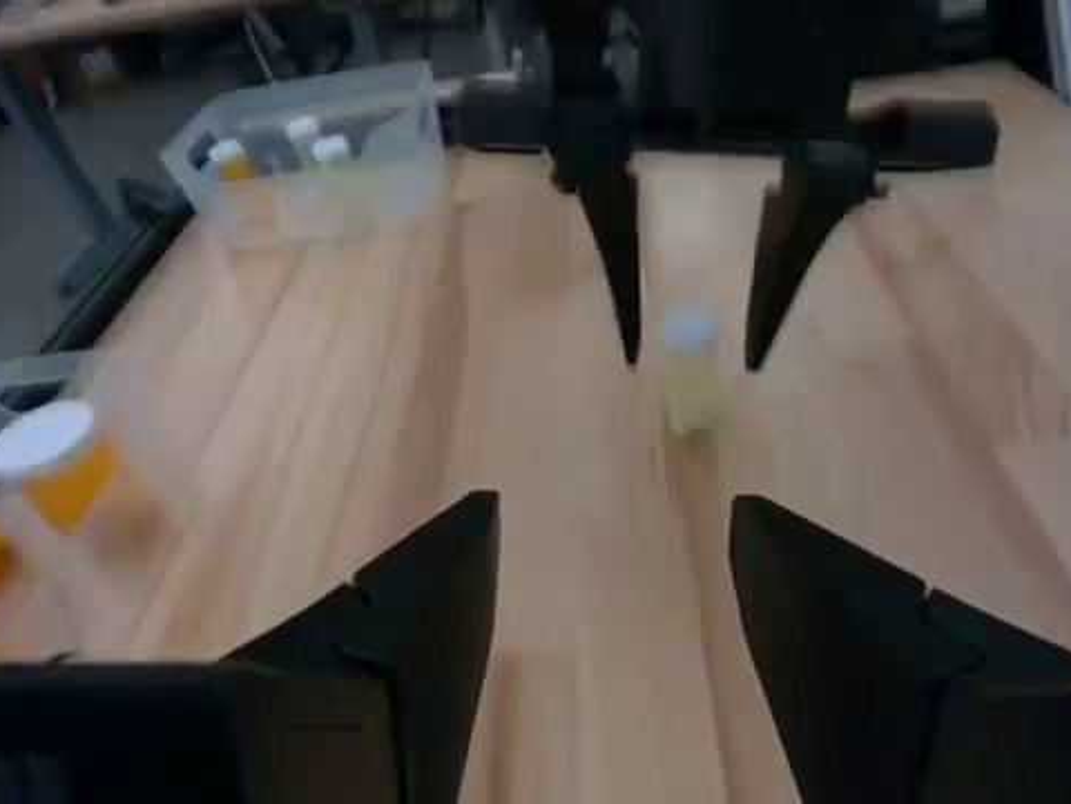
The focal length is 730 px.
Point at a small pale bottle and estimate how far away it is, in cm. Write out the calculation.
Location: (688, 371)
Opposite edges: (666, 371), (720, 369)
Span in pixels = sqrt((720 - 666)^2 + (371 - 369)^2) = 54 px
Physical span ≈ 2.5 cm
Distance = focal length * physical span / span in pixels = 730 * 2.5 / 54 = 33.8 cm
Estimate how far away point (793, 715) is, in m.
0.086
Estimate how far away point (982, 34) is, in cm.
61.1
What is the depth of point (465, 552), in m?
0.083
